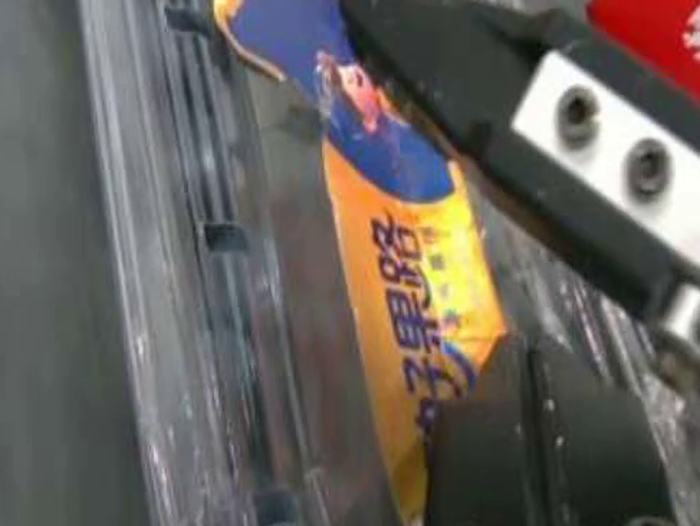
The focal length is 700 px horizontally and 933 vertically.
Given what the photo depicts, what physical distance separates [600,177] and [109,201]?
0.293ft

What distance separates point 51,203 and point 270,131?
40 mm

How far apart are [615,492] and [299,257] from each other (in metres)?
0.066

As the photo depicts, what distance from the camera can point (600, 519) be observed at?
88 mm

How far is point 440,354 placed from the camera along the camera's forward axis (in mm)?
128

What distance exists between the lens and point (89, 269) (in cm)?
13.5

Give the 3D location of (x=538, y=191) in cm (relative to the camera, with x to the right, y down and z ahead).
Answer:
(2.6, -0.7, 9.4)

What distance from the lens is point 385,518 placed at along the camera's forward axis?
4.81 inches

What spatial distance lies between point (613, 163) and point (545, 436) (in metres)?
0.033

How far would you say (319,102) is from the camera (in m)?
0.141

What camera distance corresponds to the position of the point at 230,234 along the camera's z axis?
134 millimetres

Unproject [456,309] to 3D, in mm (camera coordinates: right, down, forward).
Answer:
(21, 7, 132)

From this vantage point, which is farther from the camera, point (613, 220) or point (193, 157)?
point (193, 157)

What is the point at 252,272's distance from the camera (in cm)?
13.3

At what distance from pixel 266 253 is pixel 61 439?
1.60 inches

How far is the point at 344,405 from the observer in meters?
0.128

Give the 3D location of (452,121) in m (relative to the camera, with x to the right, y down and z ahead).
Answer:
(0.015, -0.015, 0.102)

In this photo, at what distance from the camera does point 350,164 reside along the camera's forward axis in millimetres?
137

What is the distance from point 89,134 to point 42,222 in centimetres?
2.0

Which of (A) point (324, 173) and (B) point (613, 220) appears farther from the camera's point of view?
(A) point (324, 173)

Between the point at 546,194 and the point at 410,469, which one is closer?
the point at 546,194
